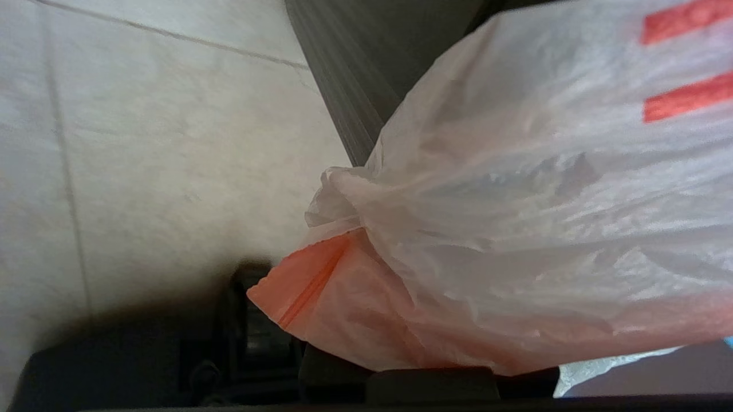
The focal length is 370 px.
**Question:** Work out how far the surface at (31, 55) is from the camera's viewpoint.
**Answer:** About 10.8 inches

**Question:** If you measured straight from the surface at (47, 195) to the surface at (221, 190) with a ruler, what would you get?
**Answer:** About 6.2 inches

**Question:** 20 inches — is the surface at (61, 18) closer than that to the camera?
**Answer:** Yes

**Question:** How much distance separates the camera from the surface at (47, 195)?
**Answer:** About 14.0 inches

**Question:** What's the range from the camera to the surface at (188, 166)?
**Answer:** About 14.6 inches

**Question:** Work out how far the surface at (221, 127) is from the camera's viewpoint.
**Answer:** About 13.9 inches

